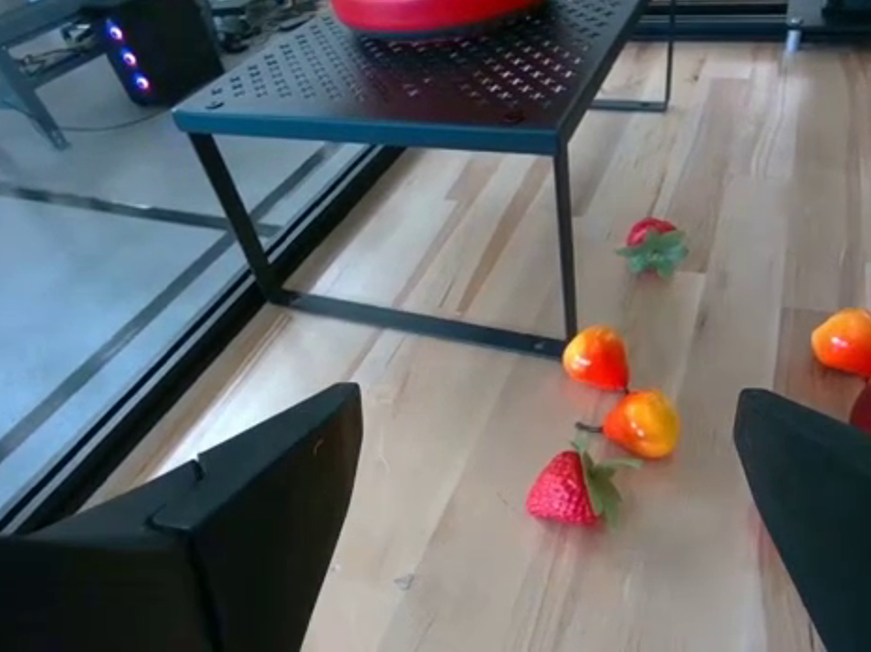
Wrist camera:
How far is the strawberry at (574, 495) from my fingertips (millimeters)?

155 mm in a straight line.

